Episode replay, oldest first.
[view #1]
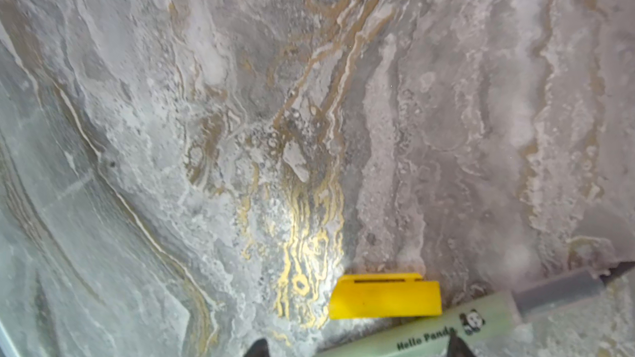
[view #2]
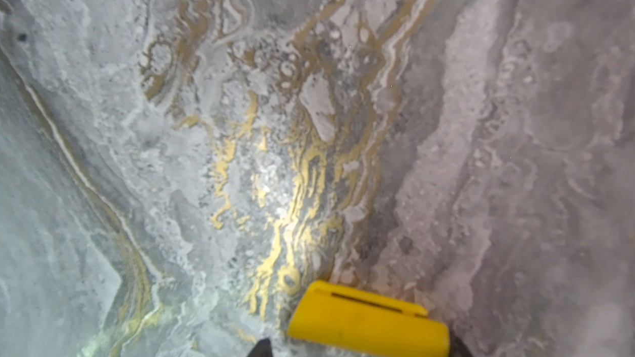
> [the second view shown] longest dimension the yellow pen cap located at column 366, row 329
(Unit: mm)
Maybe 41 mm.
